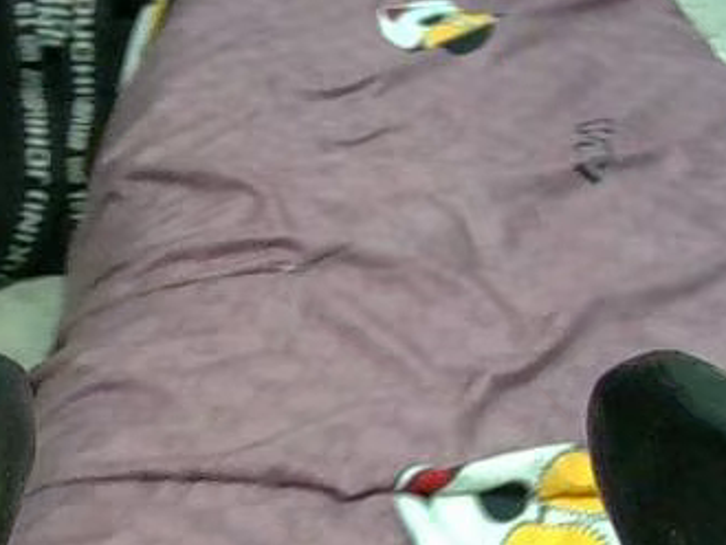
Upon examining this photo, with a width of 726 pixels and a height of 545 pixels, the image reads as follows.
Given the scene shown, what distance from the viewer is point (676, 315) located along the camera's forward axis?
0.440 m

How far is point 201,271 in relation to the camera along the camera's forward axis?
43.1cm

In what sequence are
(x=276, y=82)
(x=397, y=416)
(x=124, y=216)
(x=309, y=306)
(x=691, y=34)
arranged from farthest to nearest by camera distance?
(x=691, y=34)
(x=276, y=82)
(x=124, y=216)
(x=309, y=306)
(x=397, y=416)

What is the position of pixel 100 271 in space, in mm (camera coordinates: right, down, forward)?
(-142, -1, 468)

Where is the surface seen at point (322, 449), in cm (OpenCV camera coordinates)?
(-1.6, 6.7, 33.4)

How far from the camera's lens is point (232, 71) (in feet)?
2.013

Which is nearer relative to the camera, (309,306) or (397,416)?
(397,416)

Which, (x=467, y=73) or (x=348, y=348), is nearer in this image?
(x=348, y=348)

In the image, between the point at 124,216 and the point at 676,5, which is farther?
the point at 676,5

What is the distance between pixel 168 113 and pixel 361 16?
21.3 centimetres

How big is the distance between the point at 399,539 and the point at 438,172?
268mm

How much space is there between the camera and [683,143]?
0.590 meters

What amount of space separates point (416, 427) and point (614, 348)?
0.374ft

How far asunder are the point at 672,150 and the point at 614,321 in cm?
19.3

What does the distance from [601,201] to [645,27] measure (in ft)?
0.963

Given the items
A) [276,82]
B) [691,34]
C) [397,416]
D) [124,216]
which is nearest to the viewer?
[397,416]

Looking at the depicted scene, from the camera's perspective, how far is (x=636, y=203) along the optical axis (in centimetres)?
52.1

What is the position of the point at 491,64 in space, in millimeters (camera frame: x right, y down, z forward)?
(89, -146, 658)

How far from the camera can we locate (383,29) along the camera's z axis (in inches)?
27.39

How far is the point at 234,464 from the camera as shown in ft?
1.060

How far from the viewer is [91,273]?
48.0cm

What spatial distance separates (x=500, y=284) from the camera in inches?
17.44

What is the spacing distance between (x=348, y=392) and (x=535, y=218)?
0.595 feet
